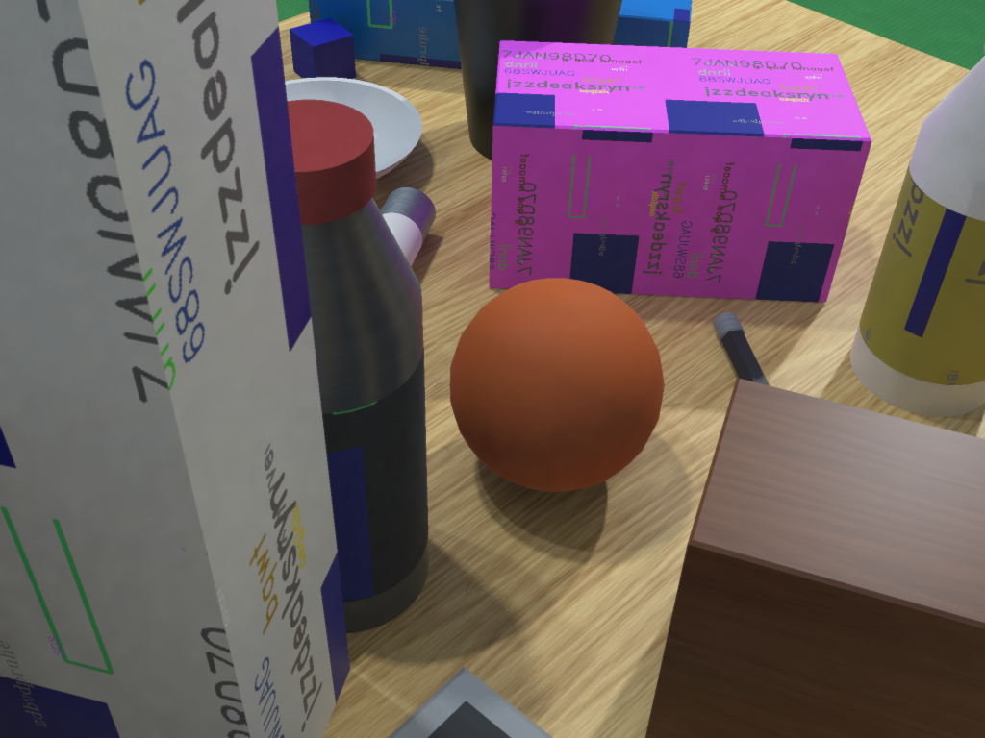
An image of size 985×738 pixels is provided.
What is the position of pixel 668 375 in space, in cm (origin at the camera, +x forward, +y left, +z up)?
(40.6, -6.3, -0.2)

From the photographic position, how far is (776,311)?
43.5 cm

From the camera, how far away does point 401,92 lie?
0.56 metres

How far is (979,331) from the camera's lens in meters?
0.37

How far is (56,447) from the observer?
0.616 feet

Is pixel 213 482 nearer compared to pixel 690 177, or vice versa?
pixel 213 482

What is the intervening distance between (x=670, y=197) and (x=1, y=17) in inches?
11.90

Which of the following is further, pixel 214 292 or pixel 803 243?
pixel 803 243

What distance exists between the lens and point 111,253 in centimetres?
15.5

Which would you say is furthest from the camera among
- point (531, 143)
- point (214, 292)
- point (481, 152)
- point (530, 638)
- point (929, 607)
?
point (481, 152)

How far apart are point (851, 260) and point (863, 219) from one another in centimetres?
3.2

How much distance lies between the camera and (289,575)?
24.4 centimetres

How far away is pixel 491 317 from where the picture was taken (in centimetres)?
33.5

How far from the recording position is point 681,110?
401 mm

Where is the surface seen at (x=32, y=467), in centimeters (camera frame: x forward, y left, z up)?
(19.4, 7.9, -1.7)

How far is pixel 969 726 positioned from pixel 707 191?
21.6 cm

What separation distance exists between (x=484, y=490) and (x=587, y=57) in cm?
17.7

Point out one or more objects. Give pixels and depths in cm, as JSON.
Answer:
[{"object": "ball", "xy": [556, 384], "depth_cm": 31.9}, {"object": "block", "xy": [322, 50], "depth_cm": 54.5}]
